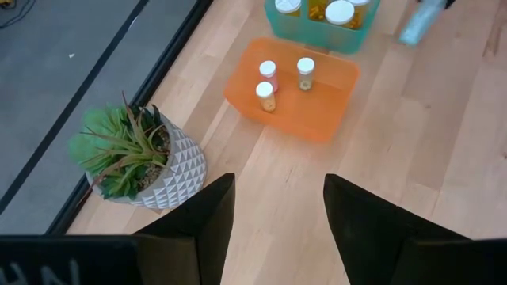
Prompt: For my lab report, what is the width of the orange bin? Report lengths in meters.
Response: 0.135

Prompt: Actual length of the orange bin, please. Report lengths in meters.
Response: 0.196

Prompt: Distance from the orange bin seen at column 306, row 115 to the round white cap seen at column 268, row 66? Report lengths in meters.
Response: 0.106

